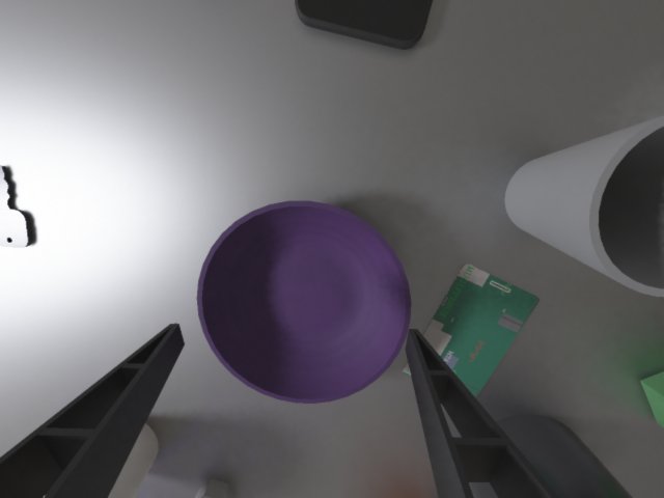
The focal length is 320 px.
Query: What is the true 3D distance from the spot at (546,313) to the cup near (626,210)? I need it in centimeters. Just the number.
Result: 8
Query: What is the true 3D distance from the spot at (630,197) to the bowl near (304,302)? I need it in centimeters. Just the number.
Result: 18
Query: What is the true 3D distance from the key near (12,218) to the card near (477,325)? I need it in centimeters. Just the number.
Result: 31
Query: What is the true 3D distance from the spot at (231,459) to the spot at (10,327)? I need it in centimeters. Just the number.
Result: 19
